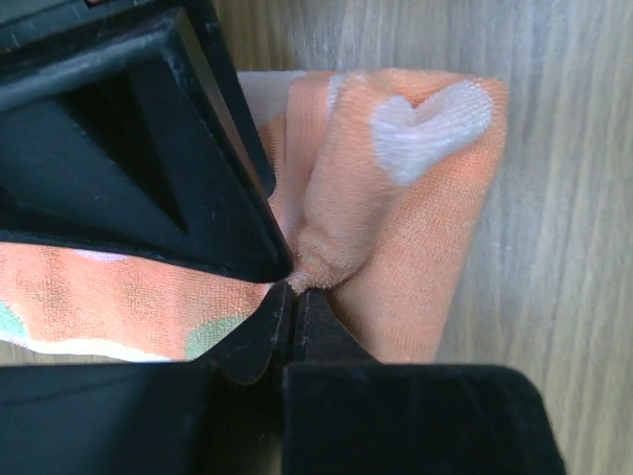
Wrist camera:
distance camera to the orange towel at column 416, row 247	5.1 in
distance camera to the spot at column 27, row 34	3.7 in
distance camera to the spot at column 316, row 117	5.7 in
